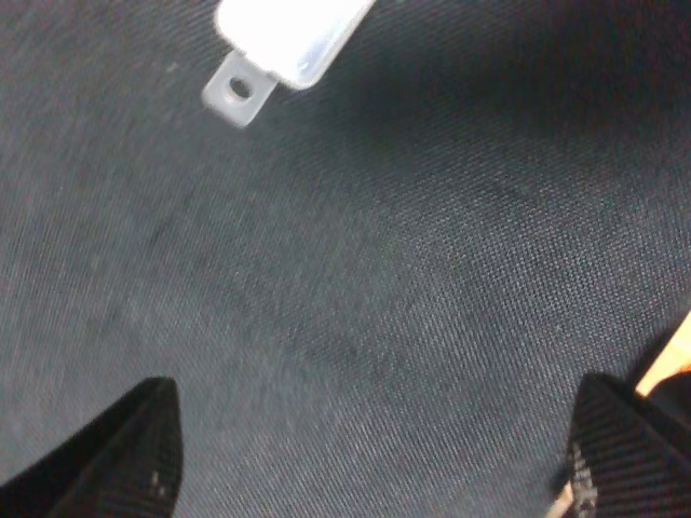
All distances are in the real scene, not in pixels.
Please determine how far apart pixel <215, 248> and pixel <48, 462> are.
144 mm.
How far is pixel <185, 266> from where the picture was taken?
234 mm.
Where along the depth axis is pixel <395, 490>, counting from the camera?
277 mm.
distance camera pixel <48, 462>
92 mm.
Could you work out the distance between pixel <395, 490> and pixel <276, 281>?
107 mm.
